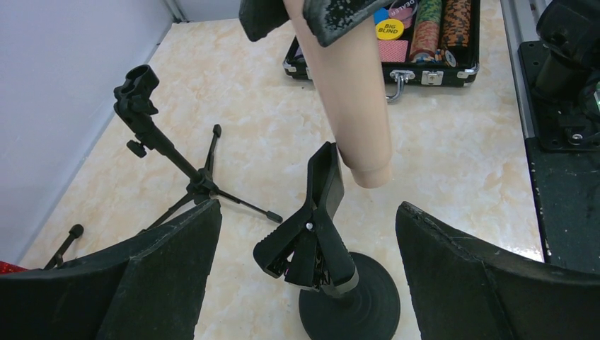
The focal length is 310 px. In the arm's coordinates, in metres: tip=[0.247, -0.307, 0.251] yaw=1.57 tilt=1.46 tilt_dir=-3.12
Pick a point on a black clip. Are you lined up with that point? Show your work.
Black clip: pixel (319, 269)
Where the gripper would land if it went straight down: (310, 219)
Offset right in the picture ≈ 0.001 m
Offset up in the picture ≈ -0.023 m
Picture right, in the arm's axes = (cos(yaw), sin(yaw)) = (cos(1.57), sin(1.57)) = (0.001, 1.000)
Picture up, in the arm's axes = (-sin(yaw), cos(yaw)) = (-1.000, 0.001)
Move = offset right × picture right + offset up × picture up = 0.001 × (0.001, 1.000) + (-0.023) × (-1.000, 0.001) = (0.023, 0.001) m
Target = tip + move = (0.247, -0.307) + (0.023, 0.001) = (0.270, -0.306) m
Distance to move = √(0.023² + 0.001²) = 0.023 m
Lined up (within 0.02 m)? 0.023 ≥ 0.02, so no
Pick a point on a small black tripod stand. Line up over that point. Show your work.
Small black tripod stand: pixel (134, 106)
Where the gripper would land if it went straight down: (310, 219)
Offset right in the picture ≈ -0.182 m
Offset up in the picture ≈ 0.150 m
Picture right, in the arm's axes = (cos(yaw), sin(yaw)) = (cos(1.57), sin(1.57)) = (0.001, 1.000)
Picture up, in the arm's axes = (-sin(yaw), cos(yaw)) = (-1.000, 0.001)
Move = offset right × picture right + offset up × picture up = -0.182 × (0.001, 1.000) + 0.150 × (-1.000, 0.001) = (-0.150, -0.182) m
Target = tip + move = (0.247, -0.307) + (-0.150, -0.182) = (0.097, -0.489) m
Distance to move = √((-0.150)² + (-0.182)²) = 0.236 m
Lined up already (within 0.02 m)? 0.236 ≥ 0.02, so no
